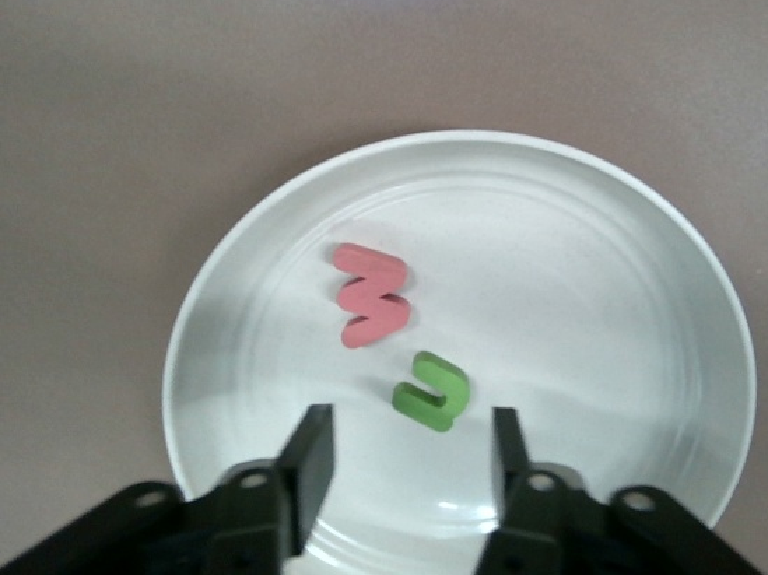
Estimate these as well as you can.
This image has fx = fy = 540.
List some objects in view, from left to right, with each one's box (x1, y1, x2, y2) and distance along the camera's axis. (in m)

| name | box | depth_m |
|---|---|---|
| white plate | [164, 132, 755, 575] | 0.193 |
| red foam letter | [333, 243, 410, 348] | 0.188 |
| green foam letter | [392, 351, 470, 432] | 0.199 |

